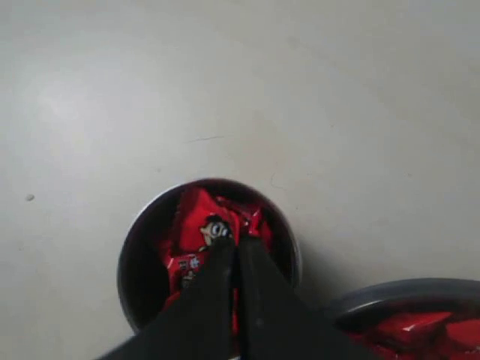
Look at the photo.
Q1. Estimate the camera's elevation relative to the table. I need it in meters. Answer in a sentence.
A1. It's 0.215 metres up.

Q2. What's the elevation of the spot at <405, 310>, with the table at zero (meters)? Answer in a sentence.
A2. Its height is 0.022 metres.

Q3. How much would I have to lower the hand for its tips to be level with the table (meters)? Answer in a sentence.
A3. The tips are 0.091 metres up.

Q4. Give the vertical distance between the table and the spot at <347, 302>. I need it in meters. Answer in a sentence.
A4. It's 0.037 metres up.

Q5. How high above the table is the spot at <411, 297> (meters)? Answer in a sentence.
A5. It's 0.035 metres up.

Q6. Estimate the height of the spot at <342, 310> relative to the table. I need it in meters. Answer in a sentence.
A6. It's 0.037 metres up.

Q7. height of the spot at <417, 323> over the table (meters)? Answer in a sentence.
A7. It's 0.025 metres up.

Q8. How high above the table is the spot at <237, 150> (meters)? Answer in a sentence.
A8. Its height is 0.000 metres.

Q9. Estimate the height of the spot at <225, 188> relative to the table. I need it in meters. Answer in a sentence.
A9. Its height is 0.073 metres.

